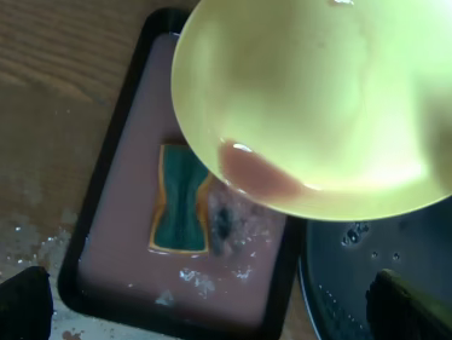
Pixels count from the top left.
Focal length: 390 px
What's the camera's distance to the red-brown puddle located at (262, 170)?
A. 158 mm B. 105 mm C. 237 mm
C
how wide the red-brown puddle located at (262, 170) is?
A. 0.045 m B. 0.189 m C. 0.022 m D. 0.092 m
C
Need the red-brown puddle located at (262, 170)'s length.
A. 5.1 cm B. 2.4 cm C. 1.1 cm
A
